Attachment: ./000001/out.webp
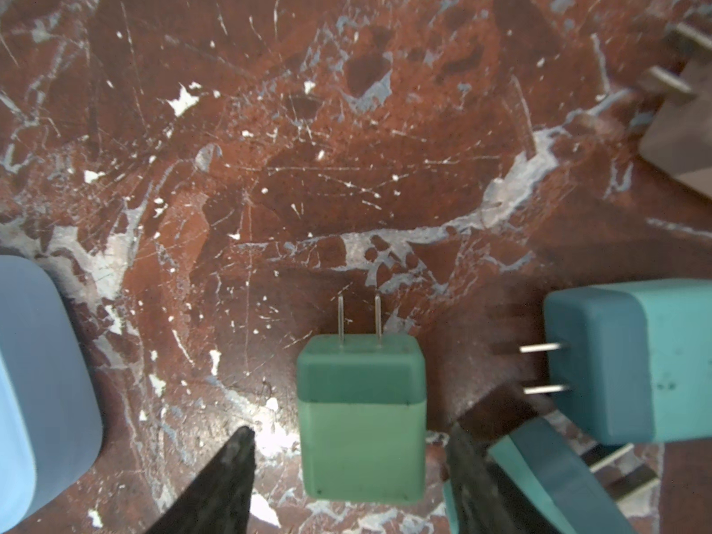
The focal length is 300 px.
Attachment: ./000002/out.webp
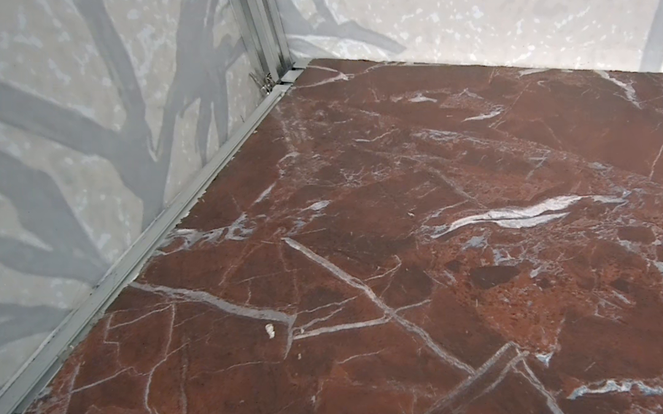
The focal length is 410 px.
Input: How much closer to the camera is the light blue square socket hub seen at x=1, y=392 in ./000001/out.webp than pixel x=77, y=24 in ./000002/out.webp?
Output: 23.7 cm.
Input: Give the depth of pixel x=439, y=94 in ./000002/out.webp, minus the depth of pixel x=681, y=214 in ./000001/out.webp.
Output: 25.2 cm.
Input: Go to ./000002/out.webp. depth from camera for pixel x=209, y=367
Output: 21.8 cm.
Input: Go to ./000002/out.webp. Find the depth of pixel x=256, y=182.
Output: 32.1 cm.
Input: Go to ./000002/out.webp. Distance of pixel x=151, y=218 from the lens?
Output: 39.5 cm.
